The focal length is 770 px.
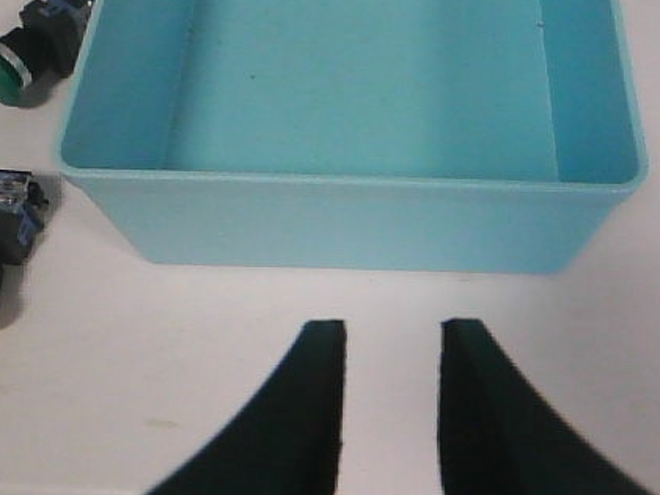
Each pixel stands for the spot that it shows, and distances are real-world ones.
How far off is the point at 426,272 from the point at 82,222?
0.181 meters

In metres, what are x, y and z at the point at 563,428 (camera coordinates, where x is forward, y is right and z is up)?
(0.084, 0.025, -0.019)

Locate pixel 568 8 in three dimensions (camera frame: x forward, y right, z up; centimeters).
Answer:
(40.4, 12.9, 12.9)

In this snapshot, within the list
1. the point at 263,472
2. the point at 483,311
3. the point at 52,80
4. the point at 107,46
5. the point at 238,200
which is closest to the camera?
the point at 263,472

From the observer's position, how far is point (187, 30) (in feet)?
1.514

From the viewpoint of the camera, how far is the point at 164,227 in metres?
0.356

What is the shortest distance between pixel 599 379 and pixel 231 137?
0.753 feet

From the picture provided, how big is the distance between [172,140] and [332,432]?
1.159ft

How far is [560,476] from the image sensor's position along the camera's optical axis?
73 millimetres

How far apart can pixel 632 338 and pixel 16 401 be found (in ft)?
0.959

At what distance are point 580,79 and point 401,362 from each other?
0.548 feet

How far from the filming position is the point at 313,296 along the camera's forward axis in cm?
39.3

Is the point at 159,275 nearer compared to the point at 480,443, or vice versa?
the point at 480,443

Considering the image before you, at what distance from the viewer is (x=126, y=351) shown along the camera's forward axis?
38.5 centimetres

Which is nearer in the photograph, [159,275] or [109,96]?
[109,96]

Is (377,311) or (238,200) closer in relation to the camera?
(238,200)

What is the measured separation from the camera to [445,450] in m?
0.107

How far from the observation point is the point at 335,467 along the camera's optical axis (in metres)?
0.102

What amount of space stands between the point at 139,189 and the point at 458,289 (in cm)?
16.5

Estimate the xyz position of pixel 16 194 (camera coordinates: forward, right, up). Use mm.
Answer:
(392, -152, 27)

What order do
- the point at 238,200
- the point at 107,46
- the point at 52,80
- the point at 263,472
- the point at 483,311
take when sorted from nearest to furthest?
1. the point at 263,472
2. the point at 238,200
3. the point at 107,46
4. the point at 483,311
5. the point at 52,80

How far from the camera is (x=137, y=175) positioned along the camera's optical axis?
309 millimetres

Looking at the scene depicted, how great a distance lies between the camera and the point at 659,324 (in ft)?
1.244
